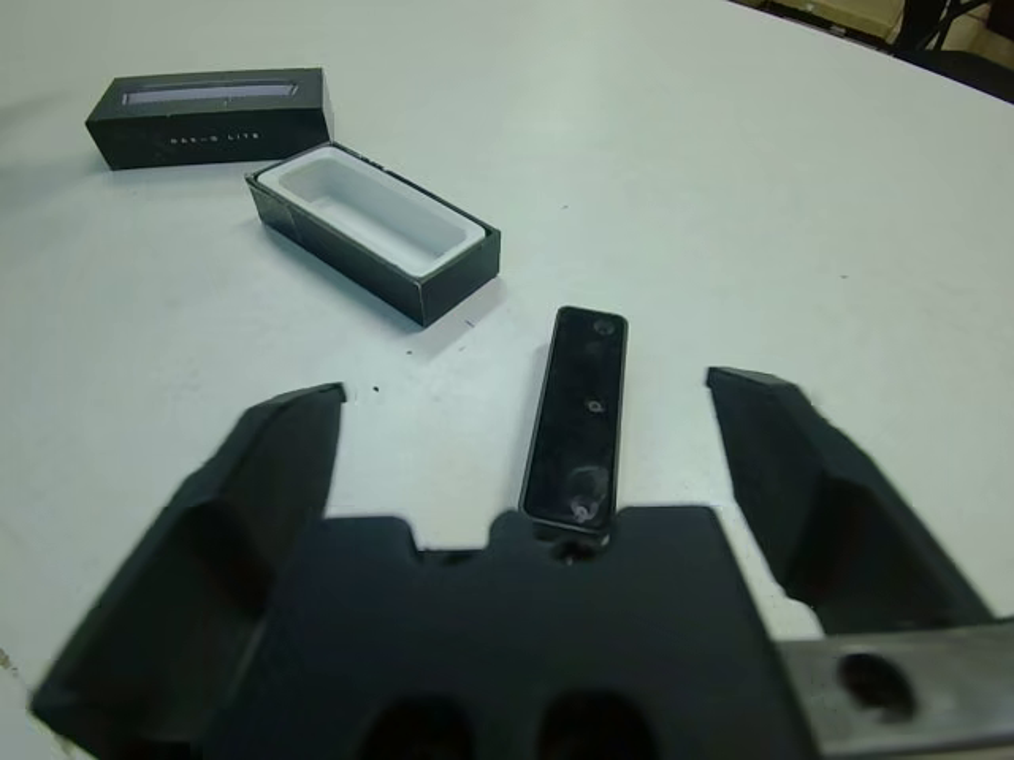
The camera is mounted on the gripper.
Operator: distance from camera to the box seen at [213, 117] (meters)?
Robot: 0.231
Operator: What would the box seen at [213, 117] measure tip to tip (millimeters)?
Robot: 115
